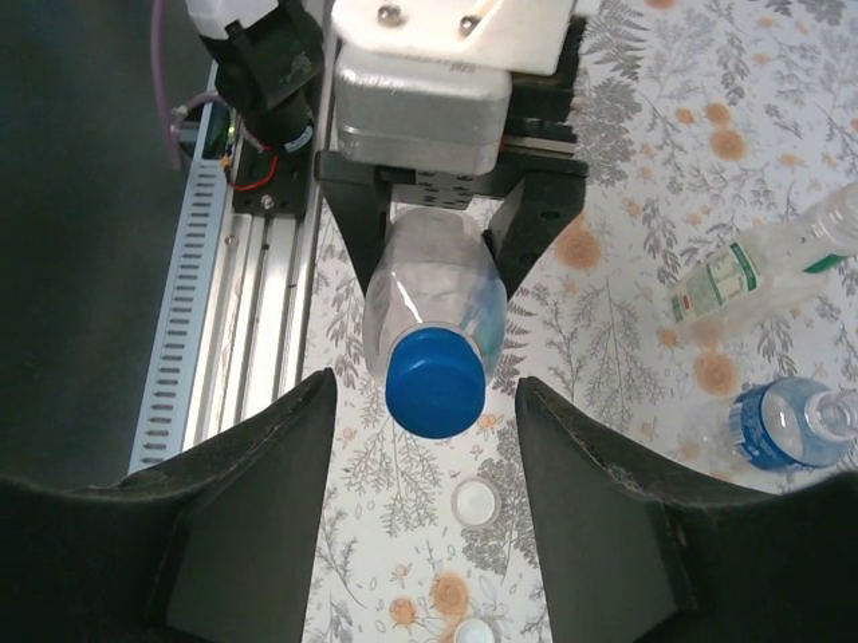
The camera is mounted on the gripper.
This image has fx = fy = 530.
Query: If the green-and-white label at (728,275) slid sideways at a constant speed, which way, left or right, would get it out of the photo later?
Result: left
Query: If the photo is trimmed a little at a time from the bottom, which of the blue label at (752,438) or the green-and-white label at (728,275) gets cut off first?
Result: the blue label
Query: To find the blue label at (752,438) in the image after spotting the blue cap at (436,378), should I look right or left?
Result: right
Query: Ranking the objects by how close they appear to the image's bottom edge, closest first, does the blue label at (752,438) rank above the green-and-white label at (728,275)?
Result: yes
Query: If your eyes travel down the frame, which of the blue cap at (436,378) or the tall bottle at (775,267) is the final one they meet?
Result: the blue cap
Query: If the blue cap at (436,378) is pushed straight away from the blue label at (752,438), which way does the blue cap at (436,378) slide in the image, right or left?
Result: left
